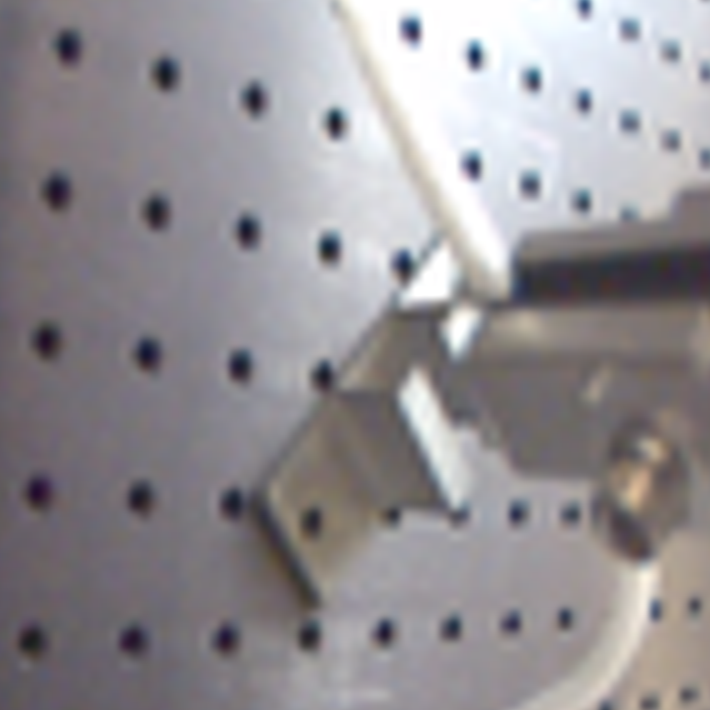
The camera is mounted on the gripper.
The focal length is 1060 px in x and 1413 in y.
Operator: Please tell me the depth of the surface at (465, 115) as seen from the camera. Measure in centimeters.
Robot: Its depth is about 30 cm.
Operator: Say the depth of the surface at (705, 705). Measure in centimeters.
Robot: 37 cm.
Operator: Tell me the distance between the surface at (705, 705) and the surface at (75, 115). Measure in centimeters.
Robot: They're about 28 cm apart.
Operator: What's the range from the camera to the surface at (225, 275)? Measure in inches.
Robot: Close to 10 in.
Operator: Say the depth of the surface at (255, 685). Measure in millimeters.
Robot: It's roughly 251 mm from the lens.
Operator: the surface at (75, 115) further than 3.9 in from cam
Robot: Yes.
